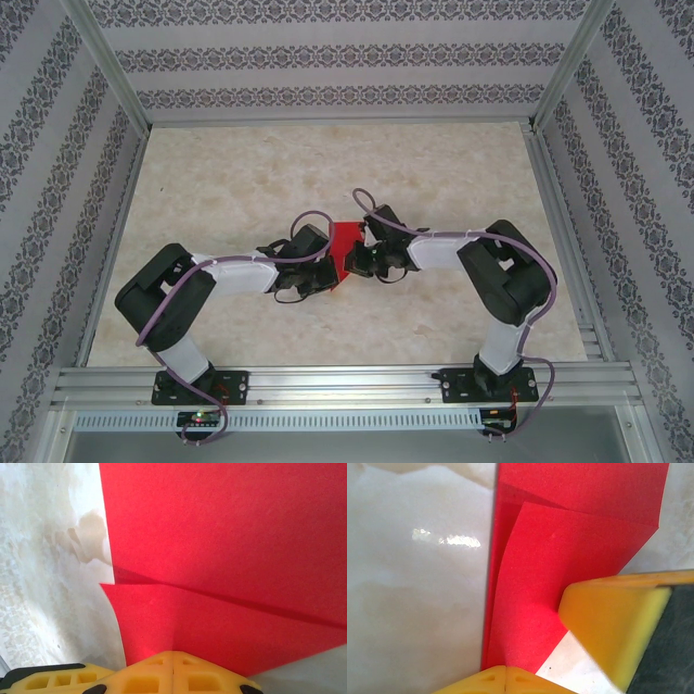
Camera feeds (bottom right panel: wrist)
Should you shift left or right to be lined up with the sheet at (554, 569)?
Right.
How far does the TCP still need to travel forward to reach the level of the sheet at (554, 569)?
Approx. 0.019 m.
